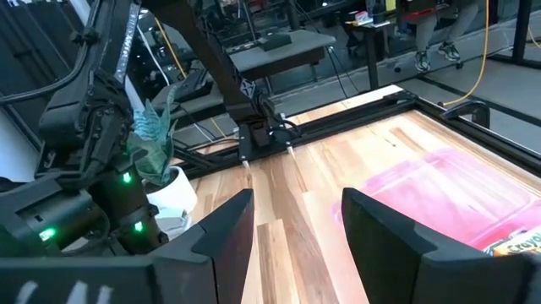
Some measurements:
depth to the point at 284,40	1.06 m.
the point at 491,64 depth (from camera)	2.72 m.
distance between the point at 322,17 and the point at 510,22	2.16 m.
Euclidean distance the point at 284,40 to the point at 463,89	2.16 m.
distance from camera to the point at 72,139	0.25 m.
